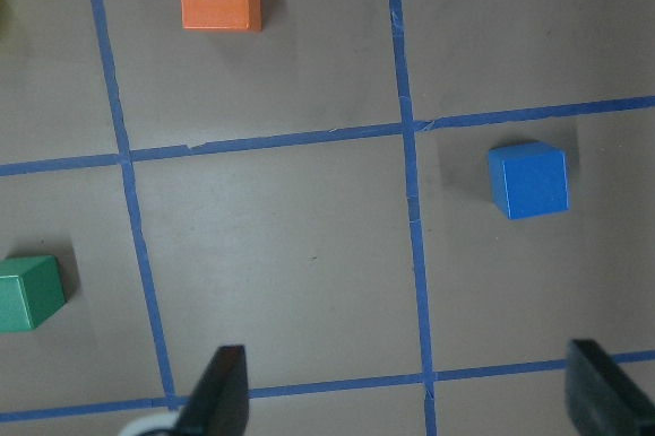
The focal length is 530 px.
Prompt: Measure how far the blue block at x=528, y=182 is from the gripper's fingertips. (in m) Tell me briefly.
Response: 0.278 m, roughly.

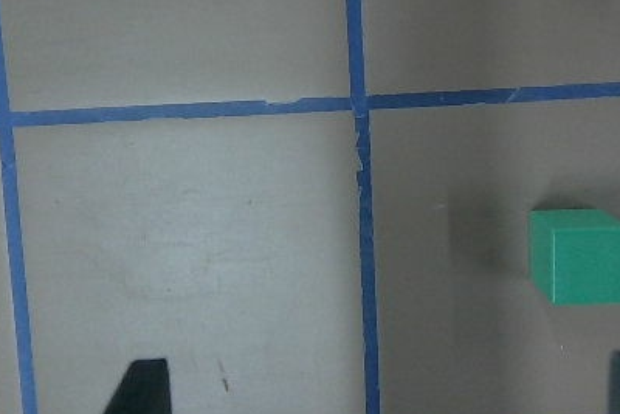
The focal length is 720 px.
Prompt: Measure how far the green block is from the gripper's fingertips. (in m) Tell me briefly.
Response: 0.323 m, roughly.

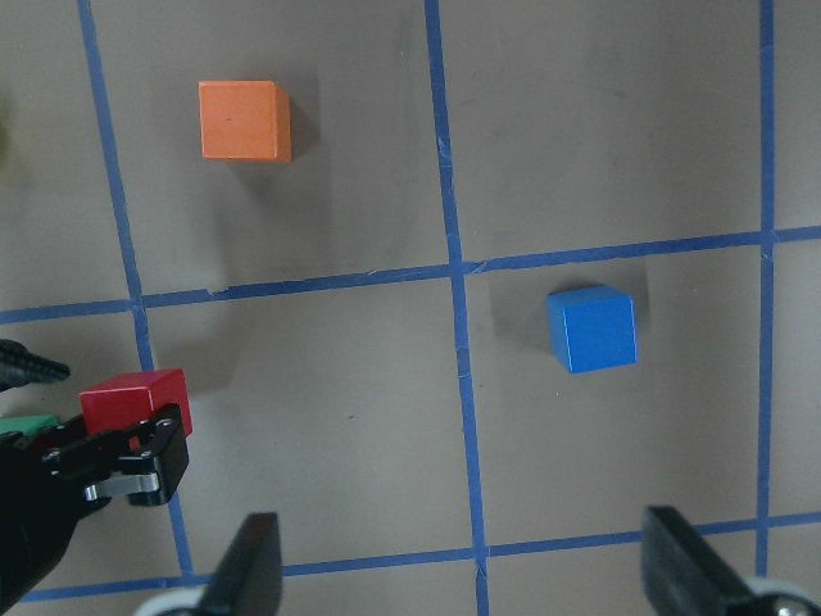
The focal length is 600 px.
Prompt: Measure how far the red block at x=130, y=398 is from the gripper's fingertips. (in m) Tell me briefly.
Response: 0.272 m, roughly.

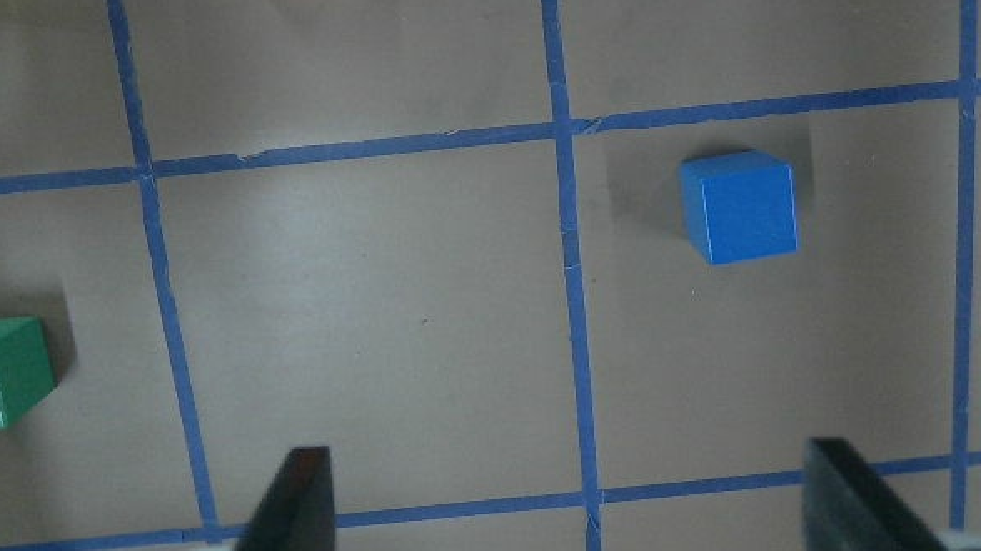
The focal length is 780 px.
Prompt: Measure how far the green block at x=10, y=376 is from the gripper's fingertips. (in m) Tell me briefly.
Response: 0.405 m, roughly.

